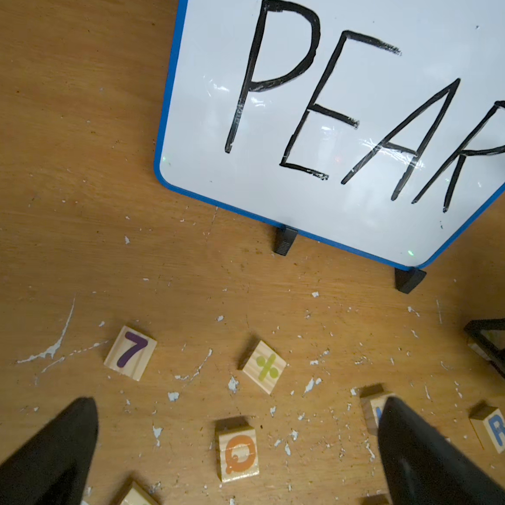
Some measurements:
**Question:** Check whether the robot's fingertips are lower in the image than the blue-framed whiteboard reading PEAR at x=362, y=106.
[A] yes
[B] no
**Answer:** [A] yes

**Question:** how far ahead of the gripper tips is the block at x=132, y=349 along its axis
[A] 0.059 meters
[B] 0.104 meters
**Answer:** [B] 0.104 meters

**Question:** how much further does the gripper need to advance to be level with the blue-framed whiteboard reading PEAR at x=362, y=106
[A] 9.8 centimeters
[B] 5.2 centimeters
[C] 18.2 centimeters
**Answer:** [C] 18.2 centimeters

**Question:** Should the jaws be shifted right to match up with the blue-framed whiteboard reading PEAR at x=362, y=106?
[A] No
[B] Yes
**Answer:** [B] Yes

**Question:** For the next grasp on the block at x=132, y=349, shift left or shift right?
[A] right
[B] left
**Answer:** [B] left

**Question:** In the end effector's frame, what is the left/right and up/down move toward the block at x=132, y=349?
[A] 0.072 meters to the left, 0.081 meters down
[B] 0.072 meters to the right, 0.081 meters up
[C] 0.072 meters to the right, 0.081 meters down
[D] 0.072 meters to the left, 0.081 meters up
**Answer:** [A] 0.072 meters to the left, 0.081 meters down

